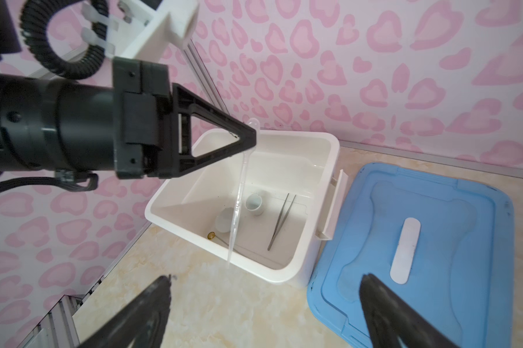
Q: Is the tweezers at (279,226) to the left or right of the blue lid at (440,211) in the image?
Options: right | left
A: left
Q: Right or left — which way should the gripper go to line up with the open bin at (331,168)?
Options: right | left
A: right
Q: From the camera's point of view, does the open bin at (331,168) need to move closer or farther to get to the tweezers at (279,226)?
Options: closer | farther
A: farther
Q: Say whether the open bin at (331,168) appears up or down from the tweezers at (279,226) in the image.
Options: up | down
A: up
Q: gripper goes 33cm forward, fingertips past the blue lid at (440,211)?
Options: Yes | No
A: Yes
